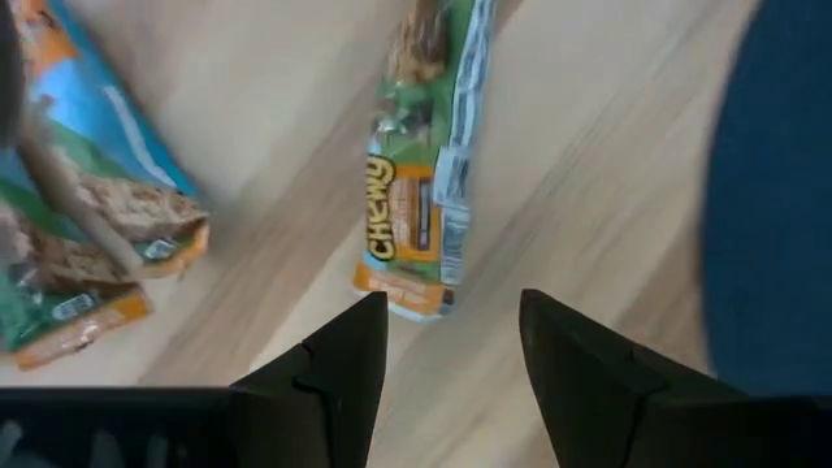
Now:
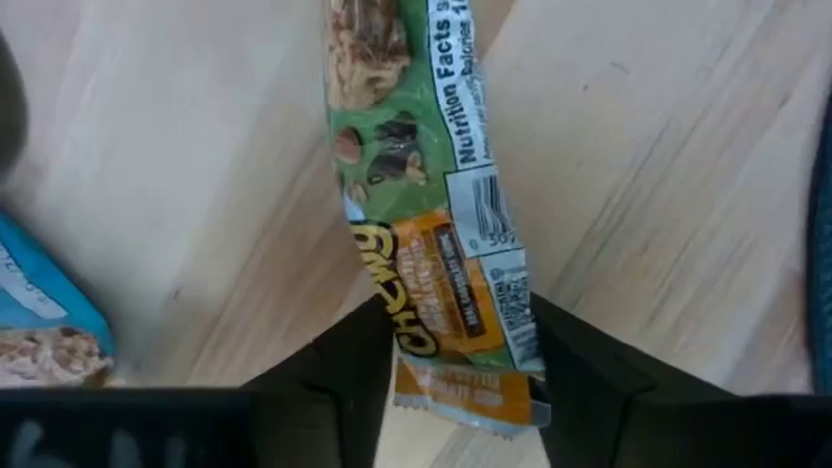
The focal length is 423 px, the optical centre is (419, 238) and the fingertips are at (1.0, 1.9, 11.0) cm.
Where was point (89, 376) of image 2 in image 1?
[191, 221]
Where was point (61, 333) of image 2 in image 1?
[176, 191]
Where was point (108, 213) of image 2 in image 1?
[211, 124]
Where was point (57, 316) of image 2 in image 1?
[172, 185]
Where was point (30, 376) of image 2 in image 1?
[154, 214]
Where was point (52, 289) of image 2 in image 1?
[169, 171]
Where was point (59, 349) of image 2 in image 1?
[174, 200]
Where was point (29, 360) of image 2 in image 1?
[155, 203]
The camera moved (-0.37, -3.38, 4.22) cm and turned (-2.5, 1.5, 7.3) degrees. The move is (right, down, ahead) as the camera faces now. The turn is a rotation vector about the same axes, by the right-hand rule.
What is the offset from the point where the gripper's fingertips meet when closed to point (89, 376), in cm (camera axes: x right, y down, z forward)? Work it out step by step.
In image 1: (191, 221)
Lens distortion: small
Without the rotation = (191, 221) rotated by (2.5, -1.5, -7.3) degrees = (175, 232)
Shift in y = 232 − 376 = -144 px
Pixels from centre = 232 − 238 = -6 px
Depth = (focal length × move down − pixels from centre × move ahead) ÷ shift = (423 × (-3.38) − (-6) × 4.22) ÷ (-144) = (-1429.74 − (-25.32)) ÷ (-144) = -1404.42 ÷ (-144) = 9.8 cm
Right of the camera = (x − centre x) × depth ÷ focal length = (89 − 419) × 9.8 ÷ 423 = -7.6 cm
Down from the camera = (y − centre y) × depth ÷ focal length = (376 − 238) × 9.8 ÷ 423 = 3.2 cm
Offset = (right, down, depth) − fingertips = (-7.6, 3.2, 9.8) − (1.0, 1.9, 11.0) = (-8.6, 1.3, -1.2) cm
Between the fingers? no
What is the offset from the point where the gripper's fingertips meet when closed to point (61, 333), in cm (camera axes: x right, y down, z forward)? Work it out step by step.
In image 1: (176, 191)
Lens distortion: small
Without the rotation = (176, 191) rotated by (2.5, -1.5, -7.3) degrees = (155, 204)
Shift in y = 204 − 333 = -129 px
Pixels from centre = 204 − 238 = -34 px
Depth = (focal length × move down − pixels from centre × move ahead) ÷ shift = (423 × (-3.38) − (-34) × 4.22) ÷ (-129) = (-1429.74 − (-143.48)) ÷ (-129) = -1286.26 ÷ (-129) = 10.0 cm
Right of the camera = (x − centre x) × depth ÷ focal length = (61 − 419) × 10.0 ÷ 423 = -8.5 cm
Down from the camera = (y − centre y) × depth ÷ focal length = (333 − 238) × 10.0 ÷ 423 = 2.2 cm
Offset = (right, down, depth) − fingertips = (-8.5, 2.2, 10.0) − (1.0, 1.9, 11.0) = (-9.5, 0.3, -1.0) cm
Between the fingers? no
